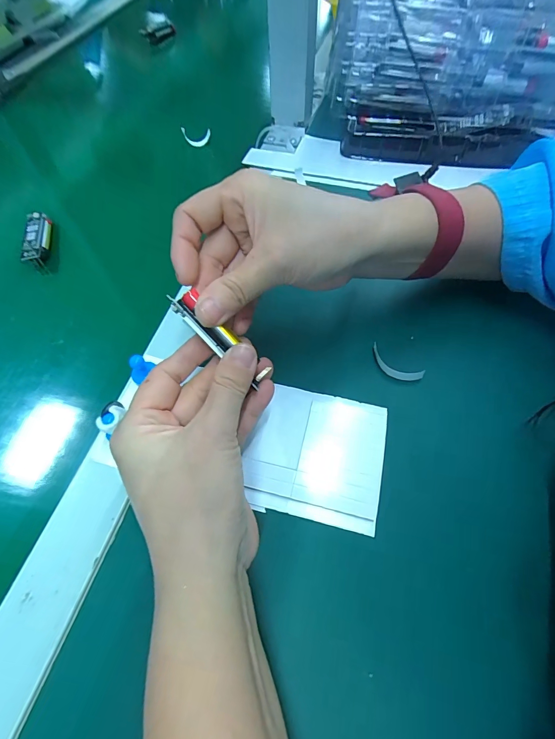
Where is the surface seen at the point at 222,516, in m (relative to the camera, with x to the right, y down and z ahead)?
(-0.023, 0.061, 0.149)

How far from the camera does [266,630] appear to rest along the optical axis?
17.9cm

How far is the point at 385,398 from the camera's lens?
24.2 centimetres

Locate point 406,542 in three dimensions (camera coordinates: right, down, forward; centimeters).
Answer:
(7.1, 9.6, 19.8)

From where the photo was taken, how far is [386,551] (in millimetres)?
196

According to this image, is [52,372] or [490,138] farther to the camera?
[52,372]

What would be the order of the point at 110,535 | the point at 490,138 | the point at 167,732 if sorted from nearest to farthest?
the point at 167,732
the point at 110,535
the point at 490,138

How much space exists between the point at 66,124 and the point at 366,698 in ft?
2.910

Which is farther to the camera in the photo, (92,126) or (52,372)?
(52,372)

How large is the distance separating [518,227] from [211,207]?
0.187 meters

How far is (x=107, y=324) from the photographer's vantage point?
902 millimetres

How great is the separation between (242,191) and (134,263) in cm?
76.6

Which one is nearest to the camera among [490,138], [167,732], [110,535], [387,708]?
[167,732]

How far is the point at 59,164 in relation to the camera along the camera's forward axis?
0.644 metres

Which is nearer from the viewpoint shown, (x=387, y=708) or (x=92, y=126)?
(x=387, y=708)

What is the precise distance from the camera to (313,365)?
25.9cm

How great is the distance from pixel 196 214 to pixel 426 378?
183 mm

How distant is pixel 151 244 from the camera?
3.030 feet

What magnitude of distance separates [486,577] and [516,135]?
403mm

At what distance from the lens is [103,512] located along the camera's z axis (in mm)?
212

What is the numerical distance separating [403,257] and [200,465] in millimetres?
169

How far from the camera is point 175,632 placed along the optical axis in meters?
0.131

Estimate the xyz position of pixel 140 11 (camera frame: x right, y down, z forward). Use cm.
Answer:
(-35.5, -93.0, 92.9)
